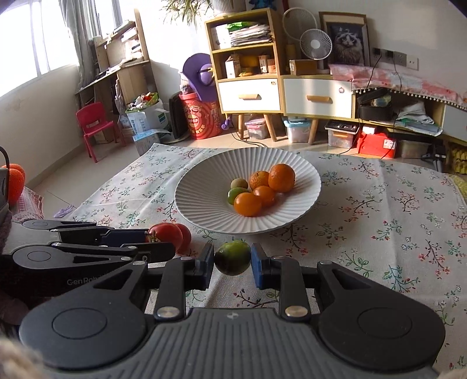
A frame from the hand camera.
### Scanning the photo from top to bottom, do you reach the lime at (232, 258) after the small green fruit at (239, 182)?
Yes

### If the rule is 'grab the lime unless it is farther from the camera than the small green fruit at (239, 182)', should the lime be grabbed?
Yes

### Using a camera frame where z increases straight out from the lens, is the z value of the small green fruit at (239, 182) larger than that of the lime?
Yes

